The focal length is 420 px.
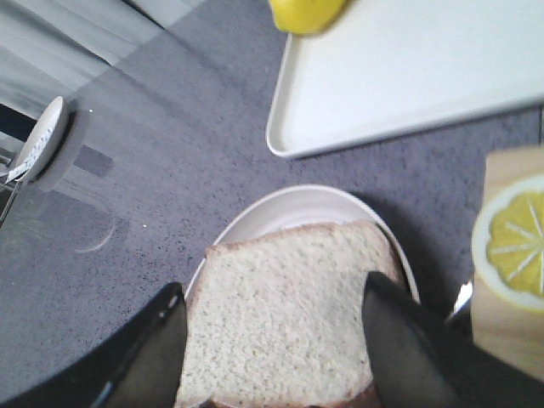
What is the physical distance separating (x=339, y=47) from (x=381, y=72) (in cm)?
5.8

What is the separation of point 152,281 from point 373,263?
0.791 feet

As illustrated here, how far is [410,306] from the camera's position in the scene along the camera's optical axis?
9.2cm

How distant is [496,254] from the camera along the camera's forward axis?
0.579ft

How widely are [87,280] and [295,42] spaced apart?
33.6 cm

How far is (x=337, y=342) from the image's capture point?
17.8 cm

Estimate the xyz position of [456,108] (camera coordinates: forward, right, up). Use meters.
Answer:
(0.239, 0.106, 0.049)

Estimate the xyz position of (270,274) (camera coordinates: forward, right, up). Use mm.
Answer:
(222, 1, -42)

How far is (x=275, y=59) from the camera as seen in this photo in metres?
0.399

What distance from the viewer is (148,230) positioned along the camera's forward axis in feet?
1.387

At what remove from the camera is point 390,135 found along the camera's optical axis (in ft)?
0.852

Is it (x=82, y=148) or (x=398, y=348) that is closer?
(x=398, y=348)

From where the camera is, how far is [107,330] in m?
0.390

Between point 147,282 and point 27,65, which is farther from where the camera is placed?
point 27,65

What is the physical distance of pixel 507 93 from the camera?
22.8cm

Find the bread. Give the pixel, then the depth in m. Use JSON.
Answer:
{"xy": [280, 323], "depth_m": 0.202}

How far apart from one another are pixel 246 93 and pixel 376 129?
182mm

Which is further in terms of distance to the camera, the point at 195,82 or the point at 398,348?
the point at 195,82
